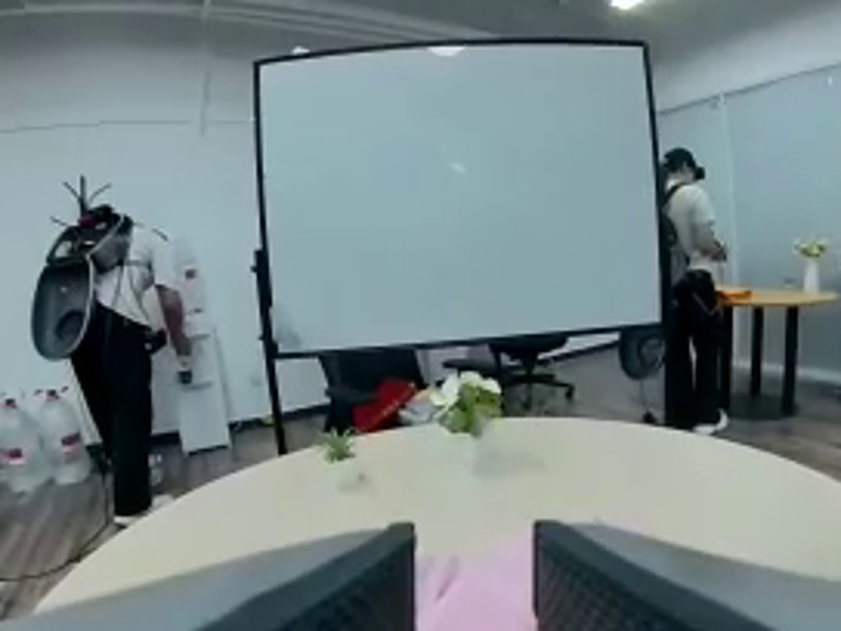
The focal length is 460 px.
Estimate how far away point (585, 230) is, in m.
1.347
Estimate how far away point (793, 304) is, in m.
2.269
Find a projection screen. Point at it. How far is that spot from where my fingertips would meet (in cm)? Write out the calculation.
Where the fingertips would meet: pixel (501, 512), depth: about 11.0 cm
Projection screen: pixel (452, 208), depth: about 131.3 cm
Forward = object depth - fingertip depth = 131.3 - 11.0 = 120.3 cm
Right of the fingertips: about -5.6 cm
Down from the fingertips: about -30.9 cm
Distance = sqrt(forward^2 + right^2 + down^2) = sqrt(120.3^2 + (-5.6)^2 + (-30.9)^2) = 124.3 cm
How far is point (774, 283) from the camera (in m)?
3.324
